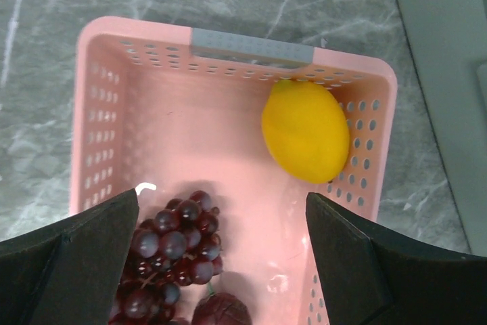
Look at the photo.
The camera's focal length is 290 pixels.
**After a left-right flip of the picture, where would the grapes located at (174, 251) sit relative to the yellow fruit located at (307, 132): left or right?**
right

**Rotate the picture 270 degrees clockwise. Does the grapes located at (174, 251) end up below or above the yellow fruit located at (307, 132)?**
below

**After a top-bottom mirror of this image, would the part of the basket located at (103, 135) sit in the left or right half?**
left

